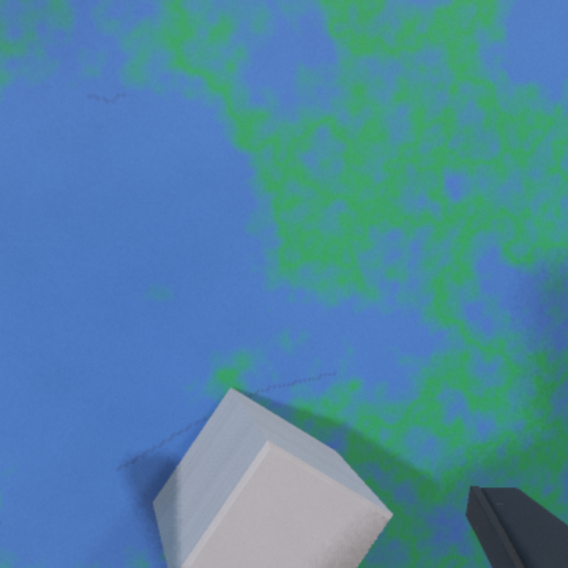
(1) Where does the block sit laterally compared with the fingertips (centimetres)?
Solution: right 0.7 cm
(2) Is the surface at (0, 269) less than 9 cm away from the gripper tips or not?
Solution: yes
(3) Sideways, where's the surface at (505, 340) compared to the fingertips (centimetres)?
Solution: right 6.3 cm
